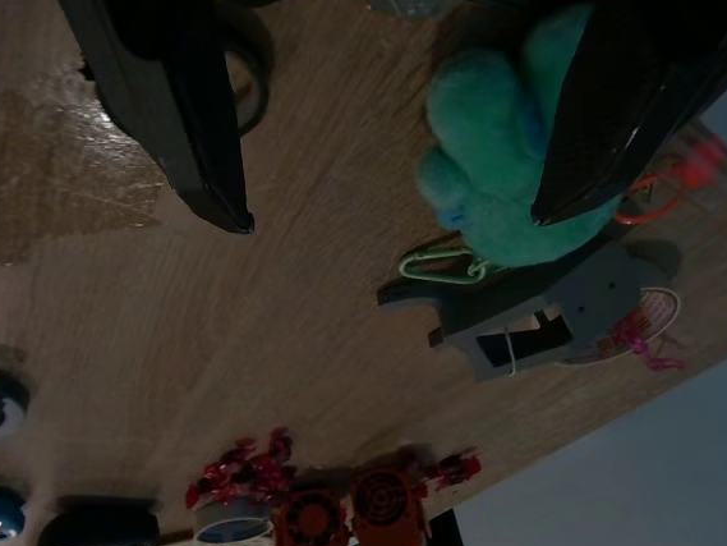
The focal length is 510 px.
Ranking point (638, 140) and point (215, 371) by distance from the camera, which comes out farther? Reply in plain English.
=> It would be point (215, 371).
what depth is point (631, 40) at
Reply in plain English.
=> I'd say 72mm.
If you stretched a string from point (205, 450) straight to point (631, 40), how long would it be? Reply in plain English.
=> approx 385mm
What's the range from the camera to point (266, 175)? Reply in plain English.
=> Maybe 197mm.
Determine whether point (205, 450) is positioned at a distance of less than 200mm from the camera. Reply YES or NO.
=> NO
